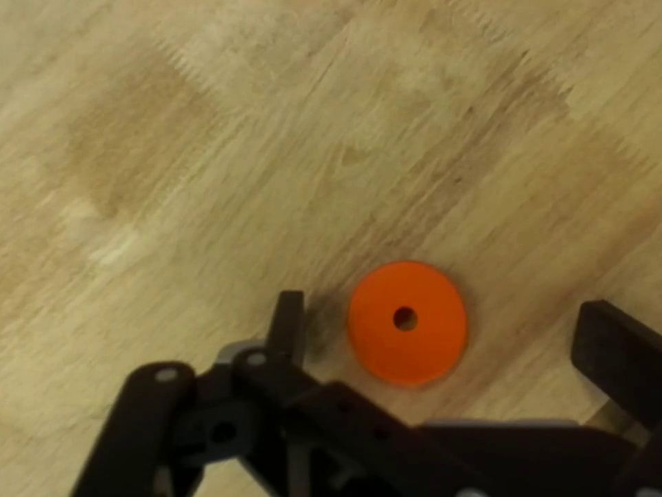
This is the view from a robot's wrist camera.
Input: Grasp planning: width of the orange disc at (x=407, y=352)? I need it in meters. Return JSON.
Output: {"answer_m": 0.036}
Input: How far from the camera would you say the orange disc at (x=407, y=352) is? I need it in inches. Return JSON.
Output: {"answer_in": 6.0}
